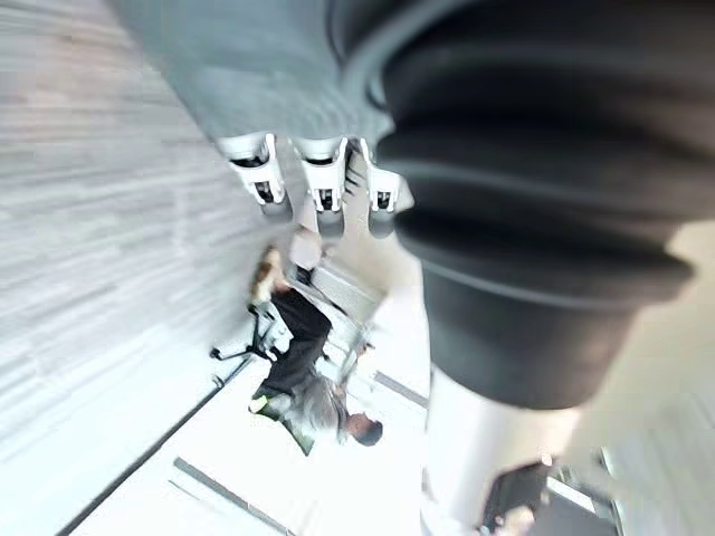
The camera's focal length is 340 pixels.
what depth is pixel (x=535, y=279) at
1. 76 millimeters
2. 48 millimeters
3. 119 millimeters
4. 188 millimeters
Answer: 1
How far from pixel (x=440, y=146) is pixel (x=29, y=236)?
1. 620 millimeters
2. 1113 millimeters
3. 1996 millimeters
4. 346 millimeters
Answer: 2
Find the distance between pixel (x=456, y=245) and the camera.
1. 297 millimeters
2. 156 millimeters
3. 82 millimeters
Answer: 3
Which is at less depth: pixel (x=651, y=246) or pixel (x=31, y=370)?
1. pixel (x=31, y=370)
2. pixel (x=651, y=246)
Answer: 2
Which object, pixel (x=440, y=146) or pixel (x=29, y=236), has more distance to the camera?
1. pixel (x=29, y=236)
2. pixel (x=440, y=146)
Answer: 1
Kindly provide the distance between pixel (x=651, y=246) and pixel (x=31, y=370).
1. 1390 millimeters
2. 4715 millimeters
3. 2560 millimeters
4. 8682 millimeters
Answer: 1
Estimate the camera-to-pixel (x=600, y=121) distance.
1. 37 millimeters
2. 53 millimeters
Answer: 2
